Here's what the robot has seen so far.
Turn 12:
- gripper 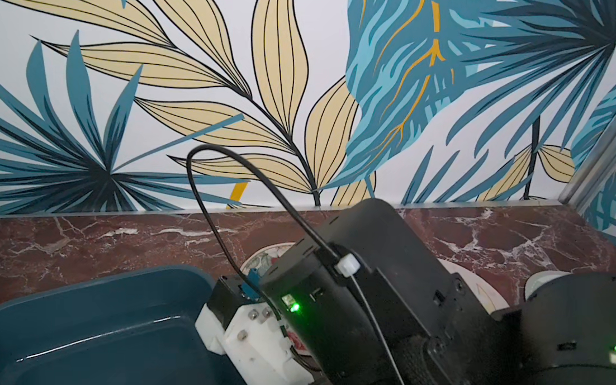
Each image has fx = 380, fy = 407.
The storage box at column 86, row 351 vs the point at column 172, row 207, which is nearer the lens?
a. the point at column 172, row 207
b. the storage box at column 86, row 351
b
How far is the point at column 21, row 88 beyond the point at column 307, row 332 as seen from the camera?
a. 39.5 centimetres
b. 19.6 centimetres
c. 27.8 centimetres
c
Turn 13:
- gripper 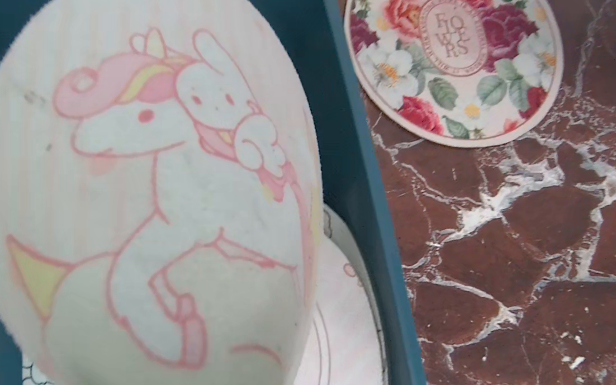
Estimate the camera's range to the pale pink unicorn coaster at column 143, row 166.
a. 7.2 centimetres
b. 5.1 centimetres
a
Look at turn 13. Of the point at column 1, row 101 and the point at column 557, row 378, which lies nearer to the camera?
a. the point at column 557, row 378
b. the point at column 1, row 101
b
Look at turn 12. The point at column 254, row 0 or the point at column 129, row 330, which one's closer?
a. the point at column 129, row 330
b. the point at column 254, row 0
a
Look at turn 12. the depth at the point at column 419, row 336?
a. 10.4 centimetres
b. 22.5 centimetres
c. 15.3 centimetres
c
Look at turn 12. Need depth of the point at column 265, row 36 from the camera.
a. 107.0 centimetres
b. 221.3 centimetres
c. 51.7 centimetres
c
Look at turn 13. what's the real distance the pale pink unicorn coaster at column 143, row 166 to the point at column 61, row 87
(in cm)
2.6 centimetres
